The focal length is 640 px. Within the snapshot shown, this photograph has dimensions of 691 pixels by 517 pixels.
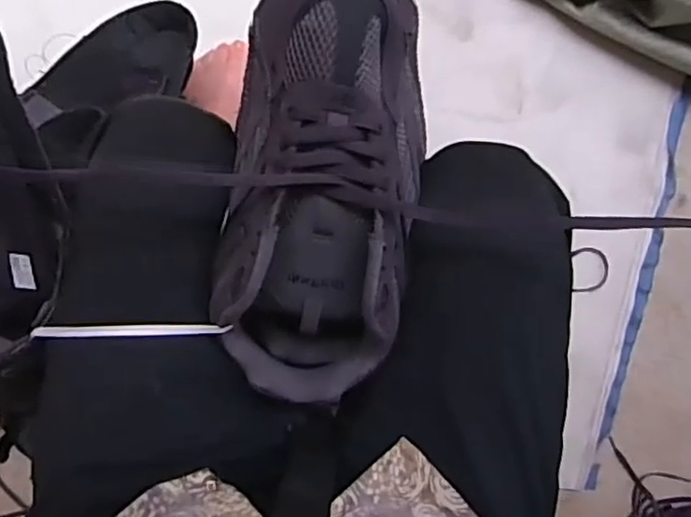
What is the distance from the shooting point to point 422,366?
0.402 meters

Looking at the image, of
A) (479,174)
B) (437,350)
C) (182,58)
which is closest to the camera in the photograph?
(437,350)

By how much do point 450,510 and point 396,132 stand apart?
0.760 feet

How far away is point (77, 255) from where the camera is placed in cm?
42.1

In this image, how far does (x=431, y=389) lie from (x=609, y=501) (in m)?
0.589

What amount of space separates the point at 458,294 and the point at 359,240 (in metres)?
0.072

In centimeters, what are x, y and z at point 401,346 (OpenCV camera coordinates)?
(3.7, 5.9, 41.6)

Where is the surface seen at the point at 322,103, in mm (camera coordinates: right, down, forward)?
(-11, -81, 361)

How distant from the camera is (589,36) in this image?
849 millimetres

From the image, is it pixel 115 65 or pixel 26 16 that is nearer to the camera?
pixel 115 65

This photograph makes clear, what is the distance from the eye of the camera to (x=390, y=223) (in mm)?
372

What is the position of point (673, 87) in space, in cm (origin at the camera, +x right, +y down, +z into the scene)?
(43.0, -21.9, 86.0)

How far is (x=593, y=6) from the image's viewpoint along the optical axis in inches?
32.43

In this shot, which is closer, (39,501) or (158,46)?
(39,501)

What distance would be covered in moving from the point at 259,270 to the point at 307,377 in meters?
0.085

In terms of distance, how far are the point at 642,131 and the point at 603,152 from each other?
5.9 centimetres

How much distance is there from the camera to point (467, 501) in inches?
14.96

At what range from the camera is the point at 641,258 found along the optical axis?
851 millimetres

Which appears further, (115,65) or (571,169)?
(571,169)

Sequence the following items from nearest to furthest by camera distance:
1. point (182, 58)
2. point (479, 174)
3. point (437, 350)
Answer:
point (437, 350), point (479, 174), point (182, 58)

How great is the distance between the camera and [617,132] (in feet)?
2.800

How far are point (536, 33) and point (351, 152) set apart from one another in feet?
1.908

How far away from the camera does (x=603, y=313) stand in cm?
85.3
